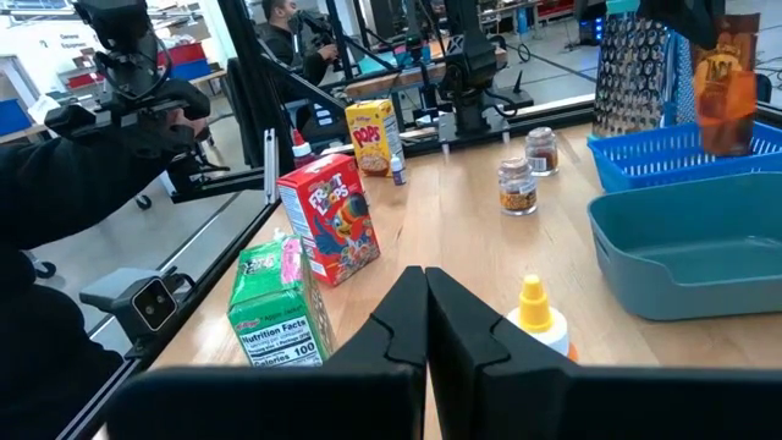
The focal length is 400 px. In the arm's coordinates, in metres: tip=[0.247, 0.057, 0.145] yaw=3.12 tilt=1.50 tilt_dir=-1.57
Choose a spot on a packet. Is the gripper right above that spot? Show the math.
Packet: pixel (723, 80)
Spot straight below the gripper: below the picture
Gap right in the picture ≈ 0.291 m
Gap up in the picture ≈ 0.290 m
Picture right, in the arm's axes = (cos(yaw), sin(yaw)) = (cos(3.12), sin(3.12)) = (-1.000, 0.022)
Picture up, in the arm's axes = (-sin(yaw), cos(yaw)) = (-0.022, -1.000)
Move = gap right · picture right + gap up · picture up = 0.291 · (-1.000, 0.022) + 0.290 · (-0.022, -1.000) = (-0.297, -0.284) m
Goal = tip + move = (0.247, 0.057) + (-0.297, -0.284) = (-0.050, -0.227) m
Distance to move = √((-0.297)² + (-0.284)²) = 0.411 m
Lined up (within 0.02 m)? 0.411 ≥ 0.02, so no
